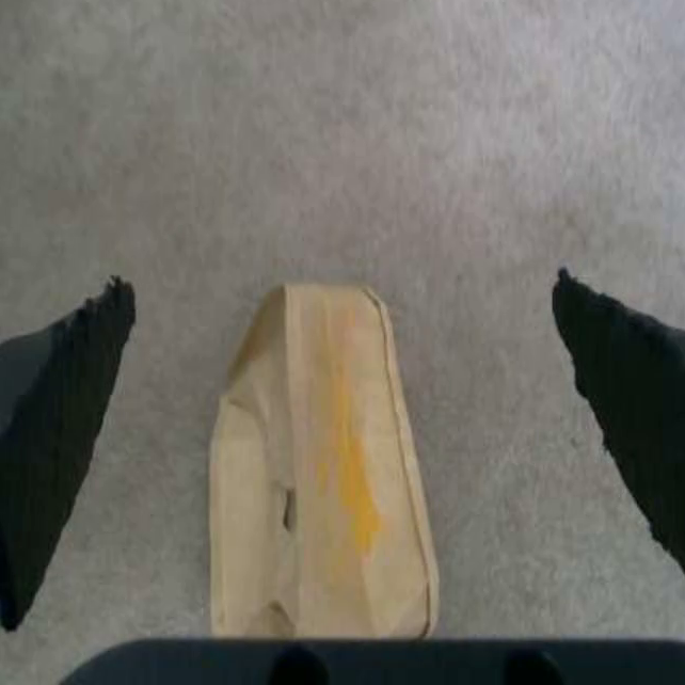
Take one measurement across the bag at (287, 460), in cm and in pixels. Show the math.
Real span ~ 11.6 cm
Opposite edges: (209, 460), (416, 460)
Apparent span = 416 - 209 = 207 px
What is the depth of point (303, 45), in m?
0.430
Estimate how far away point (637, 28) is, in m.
0.470
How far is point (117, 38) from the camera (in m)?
0.422
